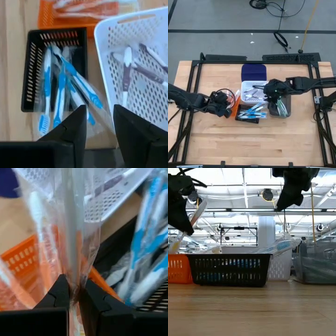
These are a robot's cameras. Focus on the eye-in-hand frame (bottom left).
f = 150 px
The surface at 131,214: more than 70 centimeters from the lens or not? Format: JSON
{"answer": false}
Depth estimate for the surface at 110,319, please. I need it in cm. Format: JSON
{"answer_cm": 5.2}
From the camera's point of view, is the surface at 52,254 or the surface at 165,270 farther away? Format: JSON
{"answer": "surface at 165,270"}
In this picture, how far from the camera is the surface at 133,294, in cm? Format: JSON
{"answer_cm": 21.3}
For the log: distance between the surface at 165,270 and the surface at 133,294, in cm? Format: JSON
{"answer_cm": 5.3}
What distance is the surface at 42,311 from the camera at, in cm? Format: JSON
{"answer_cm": 3.5}
